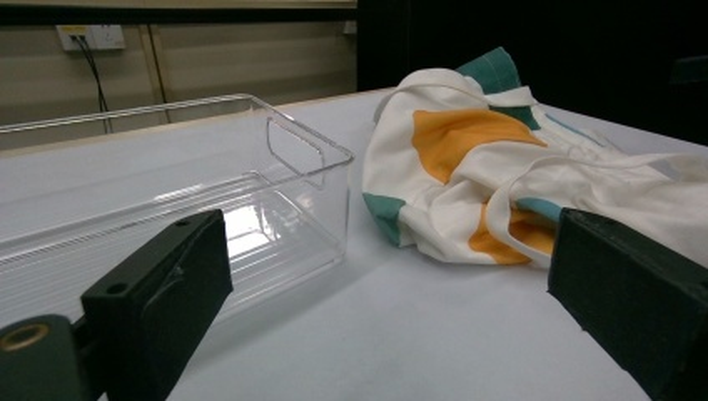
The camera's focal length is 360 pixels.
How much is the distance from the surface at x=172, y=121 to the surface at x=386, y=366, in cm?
24
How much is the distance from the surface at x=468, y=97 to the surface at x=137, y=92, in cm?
135
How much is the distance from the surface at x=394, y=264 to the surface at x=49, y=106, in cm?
142
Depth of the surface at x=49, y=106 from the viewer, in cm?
117
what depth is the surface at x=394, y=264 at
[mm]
255
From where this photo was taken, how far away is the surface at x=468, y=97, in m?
0.41
